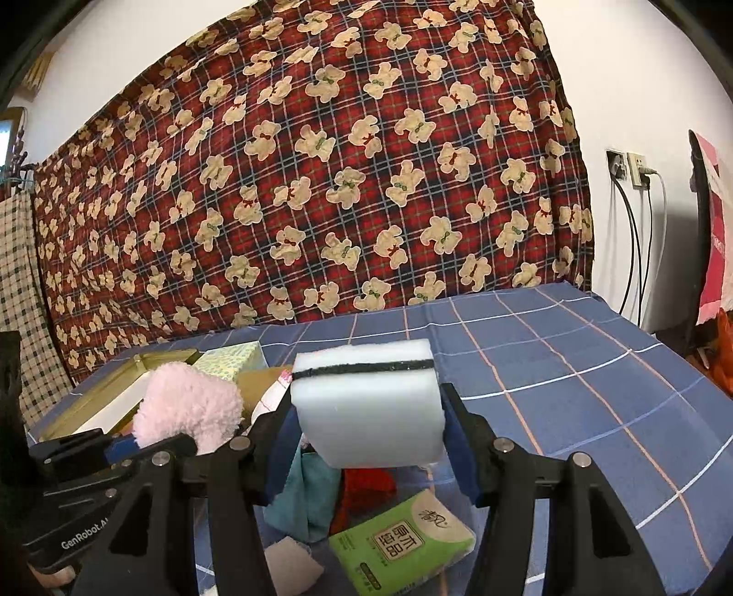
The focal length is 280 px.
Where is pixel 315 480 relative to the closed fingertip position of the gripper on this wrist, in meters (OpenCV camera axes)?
(-0.037, 0.073, 0.033)

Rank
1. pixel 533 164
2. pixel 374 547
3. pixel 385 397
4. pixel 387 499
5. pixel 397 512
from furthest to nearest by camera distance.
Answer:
pixel 533 164, pixel 387 499, pixel 397 512, pixel 374 547, pixel 385 397

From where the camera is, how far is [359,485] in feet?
0.529

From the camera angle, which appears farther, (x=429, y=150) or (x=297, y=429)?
(x=429, y=150)

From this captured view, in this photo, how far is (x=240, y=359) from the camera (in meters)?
0.300

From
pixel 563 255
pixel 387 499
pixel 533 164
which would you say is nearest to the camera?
pixel 387 499

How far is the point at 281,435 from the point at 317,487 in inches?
4.22

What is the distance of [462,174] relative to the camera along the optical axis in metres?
0.434

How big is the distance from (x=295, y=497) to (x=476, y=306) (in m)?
0.411

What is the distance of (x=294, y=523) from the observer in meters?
0.141

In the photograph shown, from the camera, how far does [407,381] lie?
0.298 ft

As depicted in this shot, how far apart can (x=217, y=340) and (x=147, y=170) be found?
43.2 cm

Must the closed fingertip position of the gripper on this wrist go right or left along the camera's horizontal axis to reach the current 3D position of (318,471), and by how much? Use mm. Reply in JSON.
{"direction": "left", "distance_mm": 36}

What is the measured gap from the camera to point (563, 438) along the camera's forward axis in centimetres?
17.3

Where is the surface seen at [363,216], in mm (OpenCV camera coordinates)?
(-11, -177, 480)

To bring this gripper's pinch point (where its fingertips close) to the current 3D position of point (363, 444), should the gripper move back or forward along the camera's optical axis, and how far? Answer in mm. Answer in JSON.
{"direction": "back", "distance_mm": 26}

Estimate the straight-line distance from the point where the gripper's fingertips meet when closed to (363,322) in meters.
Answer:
0.362

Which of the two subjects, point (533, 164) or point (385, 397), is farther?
point (533, 164)

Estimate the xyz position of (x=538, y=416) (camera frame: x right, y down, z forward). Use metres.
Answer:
(0.148, 0.089, 0.204)

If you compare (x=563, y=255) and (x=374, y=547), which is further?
(x=563, y=255)

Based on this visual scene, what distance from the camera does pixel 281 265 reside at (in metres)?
0.505

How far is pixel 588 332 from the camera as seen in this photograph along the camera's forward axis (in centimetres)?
29.6

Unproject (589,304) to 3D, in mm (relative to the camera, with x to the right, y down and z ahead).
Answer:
(369, -19, 369)

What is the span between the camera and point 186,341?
0.550 meters

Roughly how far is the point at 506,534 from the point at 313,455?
16.0 centimetres

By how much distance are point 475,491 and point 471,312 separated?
0.407 metres

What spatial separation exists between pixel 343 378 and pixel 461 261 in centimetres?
45.4
